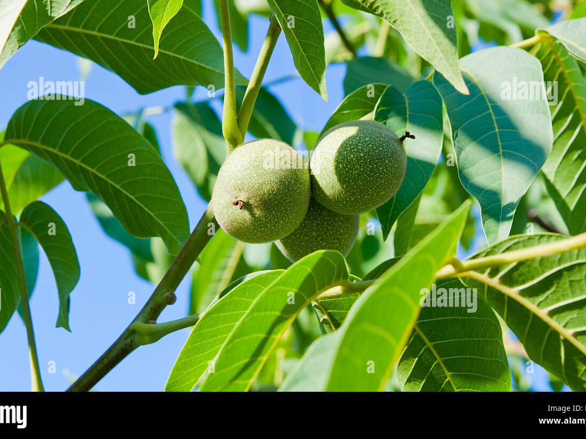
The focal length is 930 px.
Input: Tell me the distance from the viewpoint to the leaf stem at pixel 5,194. Report lengths in centimetres. Format: JSON
Output: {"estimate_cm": 44.1}
Input: What's the z-distance of the green leaf at pixel 134,40 from the camera in centimetres? Format: JSON
Output: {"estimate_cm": 45.2}
Input: Before the grasp: does the green walnut at pixel 261,191 fit within a 2 centimetres grip aperture? Format: JSON
Output: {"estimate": false}
Input: What distance separates the green walnut at pixel 261,191 from the camera in centimetres? Format: JSON
Output: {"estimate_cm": 38.3}
Input: How long do you think the cluster of walnuts is in centimetres? Format: JSON
Output: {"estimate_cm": 8.4}
